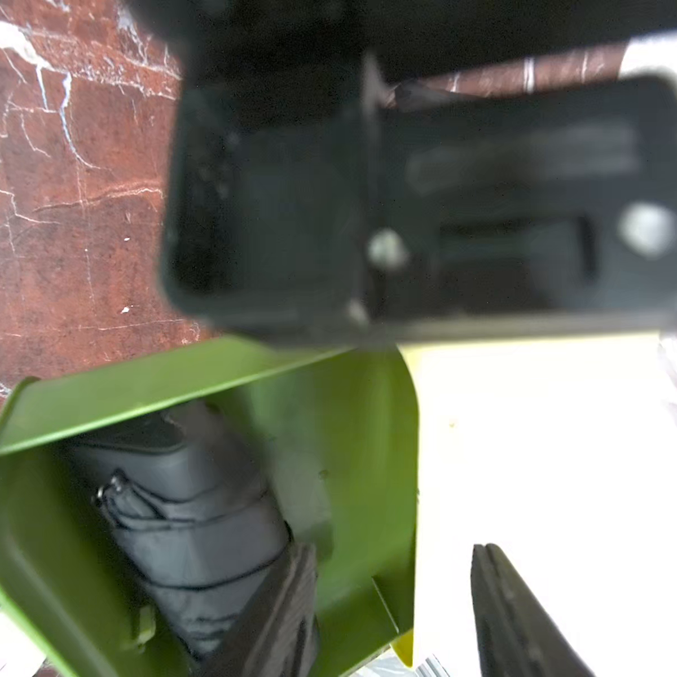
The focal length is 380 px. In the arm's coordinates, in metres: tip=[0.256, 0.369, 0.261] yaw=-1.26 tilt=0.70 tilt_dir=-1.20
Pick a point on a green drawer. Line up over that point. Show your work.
Green drawer: at (39, 411)
Spot straight below the gripper: (169, 297)
Offset right in the image: about -0.060 m
Offset up in the image: about 0.028 m (measured in the arm's xy plane; from this camera angle, the point appears below the landing spot)
Image right, in the arm's axes = (cos(yaw), sin(yaw)) = (cos(-1.26), sin(-1.26)) = (0.306, -0.952)
Image up, in the arm's axes = (-sin(yaw), cos(yaw)) = (0.952, 0.306)
Move = offset right * image right + offset up * image up = -0.060 * (0.306, -0.952) + 0.028 * (0.952, 0.306) = (0.008, 0.066) m
New position = tip + move = (0.256, 0.369) + (0.008, 0.066) = (0.264, 0.435) m
Distance to move = sqrt(0.008^2 + 0.066^2) = 0.066 m
Lined up before moving (within 0.02 m)? 0.066 >= 0.02, so no
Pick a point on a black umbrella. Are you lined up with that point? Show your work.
Black umbrella: at (191, 527)
Spot straight below the gripper: (169, 297)
Offset right in the image: about -0.035 m (measured in the arm's xy plane; from this camera angle, the point appears right of the landing spot)
Offset up in the image: about -0.018 m
Image right, in the arm's axes = (cos(yaw), sin(yaw)) = (cos(-1.26), sin(-1.26)) = (0.306, -0.952)
Image up, in the arm's axes = (-sin(yaw), cos(yaw)) = (0.952, 0.306)
Move = offset right * image right + offset up * image up = -0.035 * (0.306, -0.952) + (-0.018) * (0.952, 0.306) = (-0.028, 0.028) m
New position = tip + move = (0.256, 0.369) + (-0.028, 0.028) = (0.228, 0.397) m
Distance to move = sqrt((-0.028)^2 + 0.028^2) = 0.040 m
Lined up (within 0.02 m)? 0.040 >= 0.02, so no
